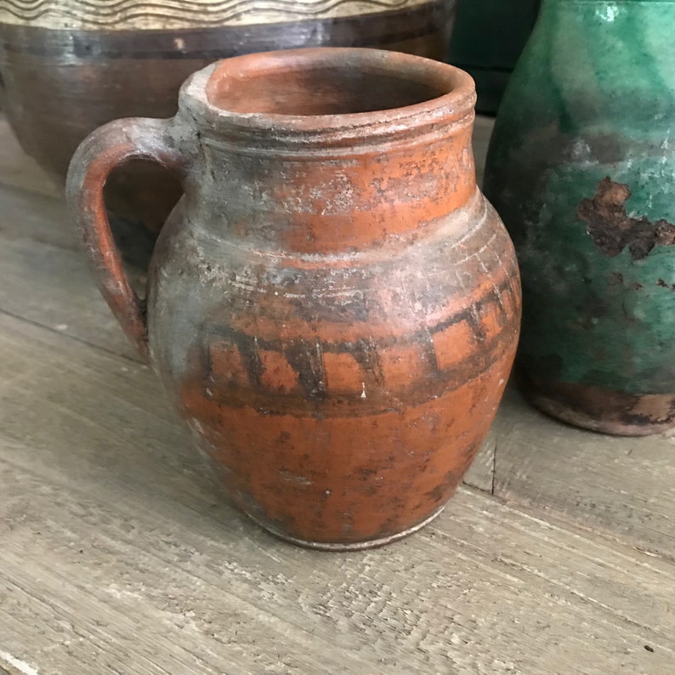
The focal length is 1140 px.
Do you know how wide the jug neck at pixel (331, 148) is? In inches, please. 3.8 in
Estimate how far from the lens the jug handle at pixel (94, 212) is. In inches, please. 17.6 in
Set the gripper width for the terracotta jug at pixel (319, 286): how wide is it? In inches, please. 5.8 in
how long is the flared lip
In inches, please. 4.1 in
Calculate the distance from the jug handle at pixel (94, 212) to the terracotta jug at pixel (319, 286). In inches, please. 4.0 in
